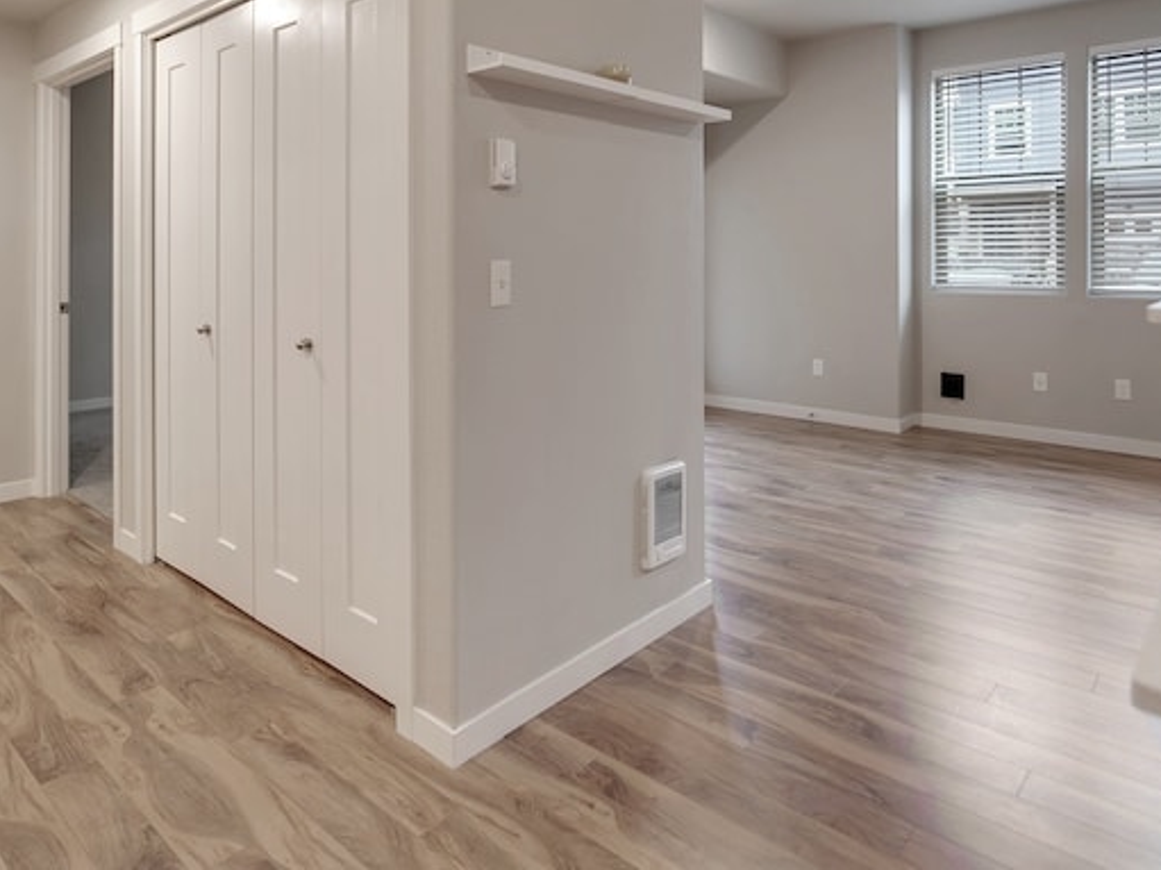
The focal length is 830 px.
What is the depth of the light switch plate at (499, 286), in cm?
202.0
